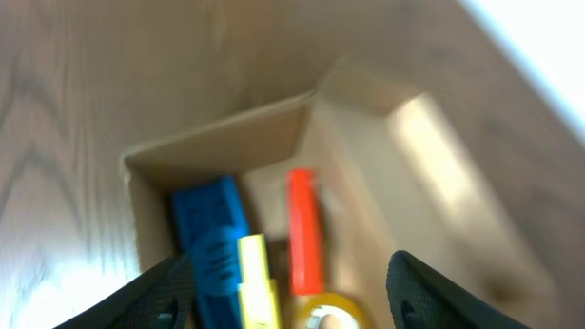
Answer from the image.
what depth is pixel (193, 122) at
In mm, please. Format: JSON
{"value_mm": 321}
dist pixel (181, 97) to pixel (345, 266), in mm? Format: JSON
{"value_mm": 240}
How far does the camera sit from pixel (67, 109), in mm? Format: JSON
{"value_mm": 314}
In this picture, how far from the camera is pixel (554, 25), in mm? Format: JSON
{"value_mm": 357}
